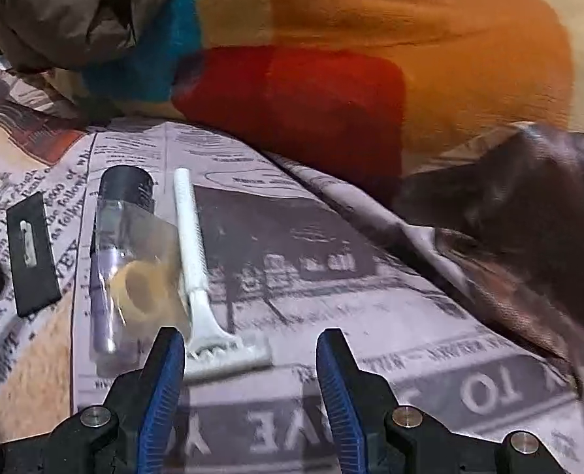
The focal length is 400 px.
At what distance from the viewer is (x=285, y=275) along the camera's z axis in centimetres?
16.7

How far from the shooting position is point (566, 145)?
0.16 m

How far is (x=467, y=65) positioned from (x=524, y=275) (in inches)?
4.56

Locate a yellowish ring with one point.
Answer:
[146, 294]

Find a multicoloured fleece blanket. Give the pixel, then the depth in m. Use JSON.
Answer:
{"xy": [355, 59], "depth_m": 0.212}

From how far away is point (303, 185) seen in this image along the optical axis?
0.23 meters

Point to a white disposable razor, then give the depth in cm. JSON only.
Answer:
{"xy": [202, 281], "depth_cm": 14.7}

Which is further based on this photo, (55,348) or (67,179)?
(67,179)

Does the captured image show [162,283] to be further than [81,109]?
No

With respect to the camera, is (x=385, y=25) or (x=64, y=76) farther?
(x=64, y=76)

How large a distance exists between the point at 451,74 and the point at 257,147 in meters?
0.13

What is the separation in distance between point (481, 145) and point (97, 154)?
212 millimetres

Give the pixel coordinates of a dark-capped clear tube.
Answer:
[120,254]

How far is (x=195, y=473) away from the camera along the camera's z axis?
123 millimetres

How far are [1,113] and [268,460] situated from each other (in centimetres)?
32.2

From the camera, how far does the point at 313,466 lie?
125mm

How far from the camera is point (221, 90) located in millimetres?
257

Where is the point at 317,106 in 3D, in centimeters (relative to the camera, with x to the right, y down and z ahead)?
(1.6, -7.6, 22.7)

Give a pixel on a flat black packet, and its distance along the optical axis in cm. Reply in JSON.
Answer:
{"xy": [32, 254], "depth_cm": 17.1}

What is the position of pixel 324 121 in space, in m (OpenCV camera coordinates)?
(0.020, -0.067, 0.229)

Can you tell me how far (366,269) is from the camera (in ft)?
0.56

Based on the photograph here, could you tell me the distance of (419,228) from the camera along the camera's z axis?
0.19m
